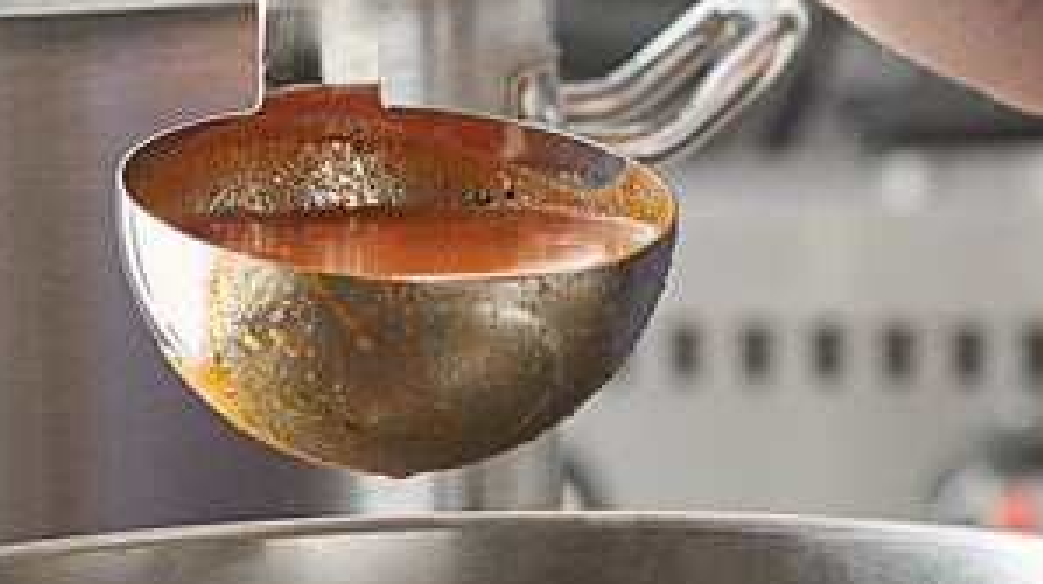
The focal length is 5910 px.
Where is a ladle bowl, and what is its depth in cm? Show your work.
Pixel: (393, 274)
Edges: (127, 253), (659, 288)
Size in the image = √((659 − 127)² + (288 − 253)²) = 533 px
True size ≈ 11.1 cm
Distance = focal length × true size / size in the image = 5910 × 11.1 / 533 = 123.1 cm
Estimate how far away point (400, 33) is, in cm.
130.8
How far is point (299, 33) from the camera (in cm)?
126.1
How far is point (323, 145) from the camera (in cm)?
127.7
